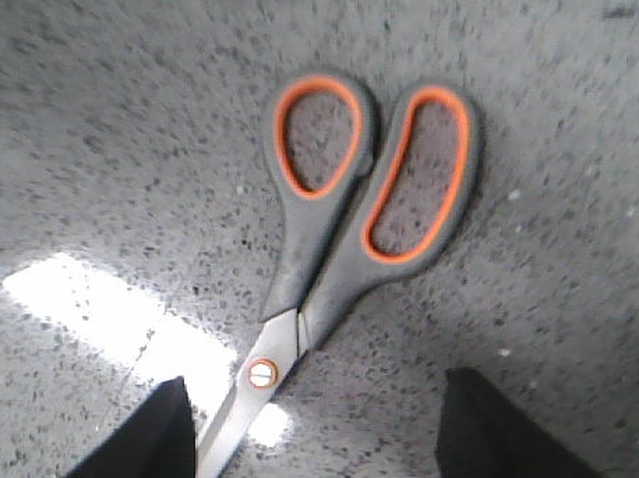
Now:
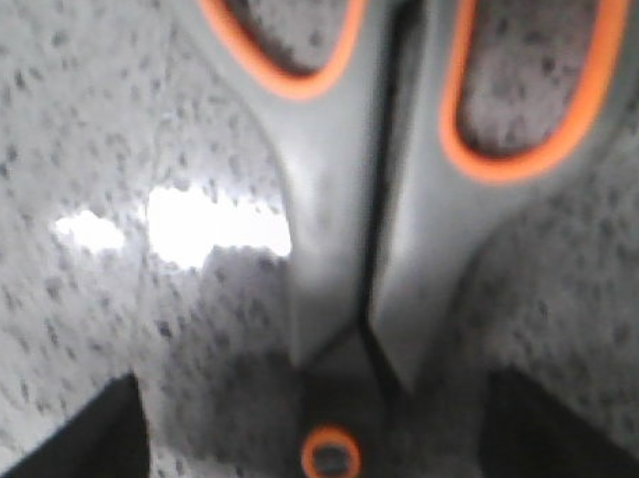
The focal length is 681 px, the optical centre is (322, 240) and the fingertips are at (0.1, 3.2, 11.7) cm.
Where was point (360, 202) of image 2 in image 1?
[316, 253]
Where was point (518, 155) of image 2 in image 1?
[393, 255]
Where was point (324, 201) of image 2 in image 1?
[300, 246]
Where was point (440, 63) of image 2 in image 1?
[369, 204]
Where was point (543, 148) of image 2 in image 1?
[403, 255]
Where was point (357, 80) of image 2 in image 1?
[331, 200]
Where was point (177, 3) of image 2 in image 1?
[265, 143]
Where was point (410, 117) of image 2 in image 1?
[349, 224]
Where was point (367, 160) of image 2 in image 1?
[325, 236]
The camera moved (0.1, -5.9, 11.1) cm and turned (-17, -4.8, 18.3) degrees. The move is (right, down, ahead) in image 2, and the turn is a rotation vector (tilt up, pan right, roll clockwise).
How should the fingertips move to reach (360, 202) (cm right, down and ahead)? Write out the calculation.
In image 1: (316, 253)
Lens distortion: small
Without the rotation = (316, 253) rotated by (17, 4.8, -18.3) degrees = (345, 41)
Disparity in y = 41 - 202 = -161 px
Pixels from centre = 41 - 240 = -199 px
Depth = (focal length · move down - pixels from centre · move ahead) / disparity = (681 · (-5.9) - (-199) · 11.1) / (-161) = (-4017.9 - (-2208.9)) / (-161) = -1809 / (-161) = 11.2 cm
Right of the camera = (x - centre x) · depth / focal length = (360 - 322) · 11.2 / 681 = 0.6 cm
Down from the camera = (y - centre y) · depth / focal length = (202 - 240) · 11.2 / 681 = -0.6 cm
Offset = (right, down, depth) - fingertips = (0.6, -0.6, 11.2) - (0.1, 3.2, 11.7) = (0.5, -3.8, -0.5) cm
Would the fingertips close on that exact spot? no
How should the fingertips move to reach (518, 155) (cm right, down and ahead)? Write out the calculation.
In image 1: (393, 255)
Lens distortion: small
Without the rotation = (393, 255) rotated by (17, 4.8, -18.3) degrees = (423, 16)
Disparity in y = 16 - 155 = -139 px
Pixels from centre = 16 - 240 = -224 px
Depth = (focal length · move down - pixels from centre · move ahead) / disparity = (681 · (-5.9) - (-224) · 11.1) / (-139) = (-4017.9 - (-2486.4)) / (-139) = -1531.5 / (-139) = 11.0 cm
Right of the camera = (x - centre x) · depth / focal length = (518 - 322) · 11.0 / 681 = 3.2 cm
Down from the camera = (y - centre y) · depth / focal length = (155 - 240) · 11.0 / 681 = -1.4 cm
Offset = (right, down, depth) - fingertips = (3.2, -1.4, 11.0) - (0.1, 3.2, 11.7) = (3.1, -4.6, -0.7) cm
Would the fingertips close on that exact spot? no
